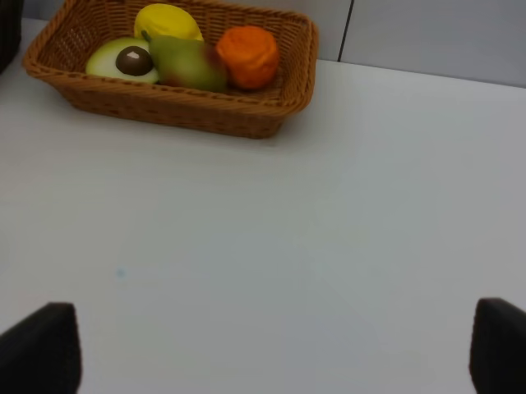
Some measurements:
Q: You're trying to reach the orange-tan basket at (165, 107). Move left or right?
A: The orange-tan basket at (165, 107) is positioned to the gripper's left.
